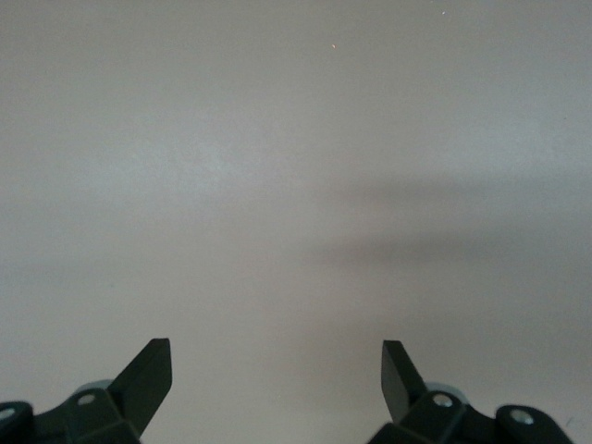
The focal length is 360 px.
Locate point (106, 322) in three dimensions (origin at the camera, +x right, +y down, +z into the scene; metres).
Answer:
(-0.304, 0.151, 0.565)

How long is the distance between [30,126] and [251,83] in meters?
0.332

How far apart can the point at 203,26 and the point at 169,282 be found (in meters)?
0.373

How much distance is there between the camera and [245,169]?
1.699 feet

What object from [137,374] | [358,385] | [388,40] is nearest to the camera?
[137,374]

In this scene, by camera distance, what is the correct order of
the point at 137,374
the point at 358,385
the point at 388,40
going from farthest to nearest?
the point at 358,385 → the point at 388,40 → the point at 137,374

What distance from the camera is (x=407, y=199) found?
1.687ft

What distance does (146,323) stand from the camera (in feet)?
1.851

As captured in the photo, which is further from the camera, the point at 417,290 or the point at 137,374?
the point at 417,290

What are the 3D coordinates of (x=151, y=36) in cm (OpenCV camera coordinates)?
(-20.5, -26.5, 49.5)

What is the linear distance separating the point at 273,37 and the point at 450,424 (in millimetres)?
511

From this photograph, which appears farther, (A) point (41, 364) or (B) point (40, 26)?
(A) point (41, 364)

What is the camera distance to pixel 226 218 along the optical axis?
1.742 feet

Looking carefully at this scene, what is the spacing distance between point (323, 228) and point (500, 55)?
335mm

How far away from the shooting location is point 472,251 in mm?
523

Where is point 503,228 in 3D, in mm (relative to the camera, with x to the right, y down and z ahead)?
(296, 2, 516)

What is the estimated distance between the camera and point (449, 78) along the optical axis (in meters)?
0.486

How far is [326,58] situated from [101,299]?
49.3 cm

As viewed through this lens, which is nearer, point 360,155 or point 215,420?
point 360,155

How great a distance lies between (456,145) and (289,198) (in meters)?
0.245

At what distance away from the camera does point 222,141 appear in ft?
1.683

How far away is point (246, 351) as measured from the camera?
56.6 centimetres

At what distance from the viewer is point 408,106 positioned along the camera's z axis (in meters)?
0.494
